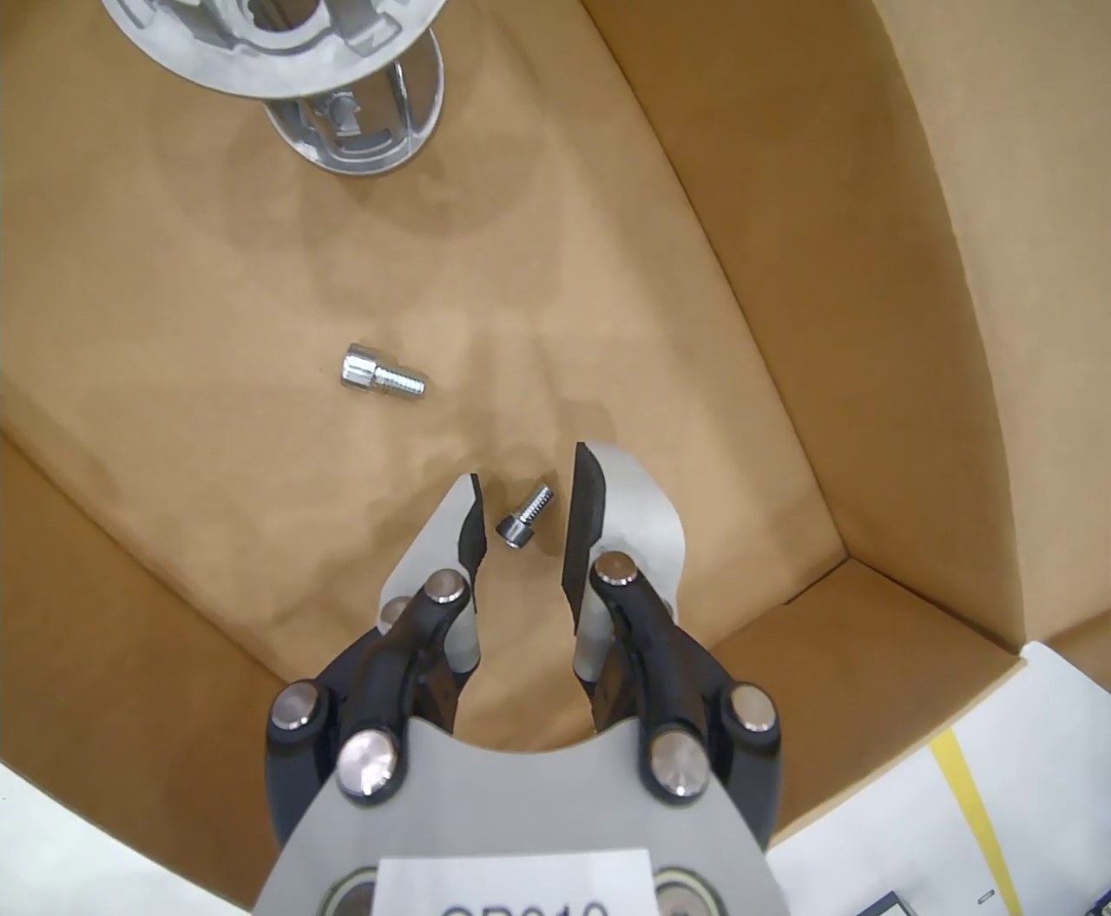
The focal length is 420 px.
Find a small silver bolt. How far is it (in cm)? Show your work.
Pixel: (523, 520)
Edges: (504, 541), (553, 494)
Size in pixels = sqrt((553 - 504)^2 + (541 - 494)^2) = 68 px
Real size ≈ 2.2 cm
Depth = focal length * real size / size in pixels = 420 * 2.2 / 68 = 13.6 cm
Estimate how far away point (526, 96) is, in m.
0.104
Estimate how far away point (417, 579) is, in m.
0.092
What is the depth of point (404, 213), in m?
0.110
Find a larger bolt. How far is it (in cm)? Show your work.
Pixel: (384, 380)
Edges: (342, 362), (425, 388)
Size in pixels = sqrt((425 - 342)^2 + (388 - 362)^2) = 87 px
Real size ≈ 2.4 cm
Depth = focal length * real size / size in pixels = 420 * 2.4 / 87 = 11.6 cm
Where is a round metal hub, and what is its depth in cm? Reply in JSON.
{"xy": [296, 77], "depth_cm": 5.3}
